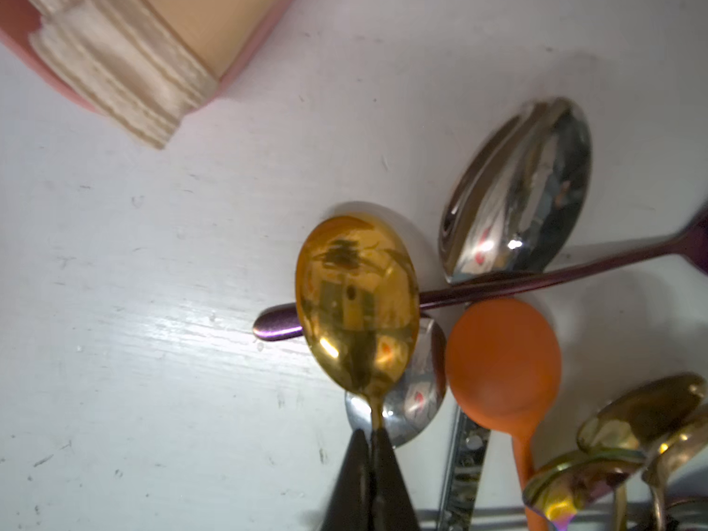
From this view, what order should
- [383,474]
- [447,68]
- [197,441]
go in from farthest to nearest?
[197,441] → [447,68] → [383,474]

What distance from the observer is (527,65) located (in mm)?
93

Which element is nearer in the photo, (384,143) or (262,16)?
(262,16)

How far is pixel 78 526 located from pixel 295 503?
0.101 meters

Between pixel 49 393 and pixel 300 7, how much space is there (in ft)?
0.528

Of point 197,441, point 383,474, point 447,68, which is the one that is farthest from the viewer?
point 197,441

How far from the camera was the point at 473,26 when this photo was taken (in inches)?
3.57

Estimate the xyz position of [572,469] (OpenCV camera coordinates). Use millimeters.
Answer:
(75, 65, 106)

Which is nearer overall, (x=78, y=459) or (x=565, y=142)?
(x=565, y=142)

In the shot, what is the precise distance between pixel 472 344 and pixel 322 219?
2.55 inches

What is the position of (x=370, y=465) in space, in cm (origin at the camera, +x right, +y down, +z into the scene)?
(0.4, 4.5, 7.5)

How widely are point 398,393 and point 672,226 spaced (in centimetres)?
10.8

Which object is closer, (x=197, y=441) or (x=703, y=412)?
(x=703, y=412)

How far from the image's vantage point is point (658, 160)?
99mm

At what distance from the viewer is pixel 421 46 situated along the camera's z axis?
3.64 inches

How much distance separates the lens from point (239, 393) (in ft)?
0.415

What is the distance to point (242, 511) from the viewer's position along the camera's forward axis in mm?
143

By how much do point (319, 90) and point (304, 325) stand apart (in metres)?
0.067

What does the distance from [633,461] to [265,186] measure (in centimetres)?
14.8

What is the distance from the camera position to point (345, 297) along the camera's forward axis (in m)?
0.091

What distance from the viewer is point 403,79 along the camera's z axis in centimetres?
9.5

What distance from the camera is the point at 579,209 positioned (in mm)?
96

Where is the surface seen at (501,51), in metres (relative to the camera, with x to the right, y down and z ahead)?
(0.044, -0.059, 0.092)
